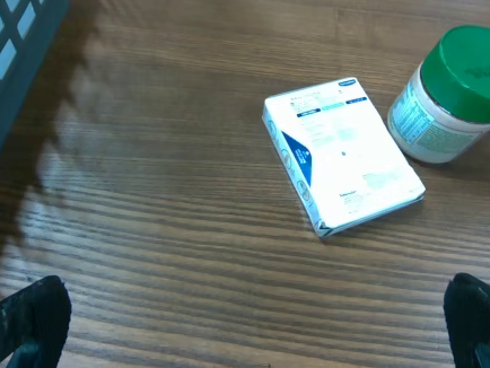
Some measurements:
1. Tell me whether the jar is above or below the gripper axis in the wrist view, and how far.
2.1 centimetres up
2. How far must the arm move sideways so the gripper is aligned with the white box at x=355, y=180?
6.6 centimetres right
3. Relative to my gripper, is the jar on the left or the right?
right
